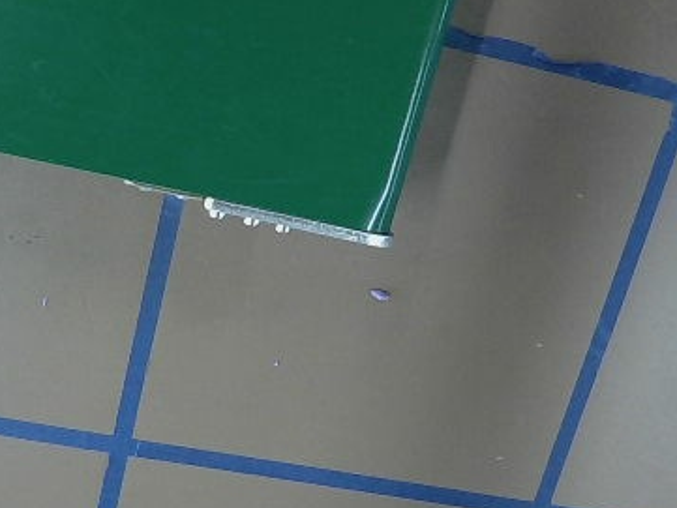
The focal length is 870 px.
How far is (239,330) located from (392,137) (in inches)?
5.57

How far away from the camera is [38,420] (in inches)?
17.05

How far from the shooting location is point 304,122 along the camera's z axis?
344mm

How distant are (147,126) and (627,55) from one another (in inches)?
9.54

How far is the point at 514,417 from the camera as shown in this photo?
481 millimetres

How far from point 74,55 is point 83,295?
0.139 metres

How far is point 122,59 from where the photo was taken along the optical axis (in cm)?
32.4

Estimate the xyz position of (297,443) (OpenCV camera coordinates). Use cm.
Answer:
(-2.2, 10.1, 46.2)

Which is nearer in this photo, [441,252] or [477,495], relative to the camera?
[441,252]

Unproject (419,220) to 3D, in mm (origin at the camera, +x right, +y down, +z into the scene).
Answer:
(40, -17, 439)

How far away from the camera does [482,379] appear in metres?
0.471

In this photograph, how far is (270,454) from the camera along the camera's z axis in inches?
18.17

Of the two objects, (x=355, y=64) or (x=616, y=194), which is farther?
(x=616, y=194)

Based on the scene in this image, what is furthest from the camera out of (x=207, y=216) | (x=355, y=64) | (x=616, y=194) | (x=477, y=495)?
(x=477, y=495)

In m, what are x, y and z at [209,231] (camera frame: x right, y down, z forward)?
(-0.063, -0.011, 0.422)

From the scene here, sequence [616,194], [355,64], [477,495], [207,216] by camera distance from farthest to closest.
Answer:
1. [477,495]
2. [616,194]
3. [207,216]
4. [355,64]

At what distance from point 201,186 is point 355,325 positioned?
14.0cm

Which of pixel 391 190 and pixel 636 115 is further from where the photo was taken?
pixel 636 115

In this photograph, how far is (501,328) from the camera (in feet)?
1.525

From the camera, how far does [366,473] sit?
475 mm

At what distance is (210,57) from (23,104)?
0.074 meters

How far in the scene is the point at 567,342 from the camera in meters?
0.474

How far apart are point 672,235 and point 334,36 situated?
0.230 m
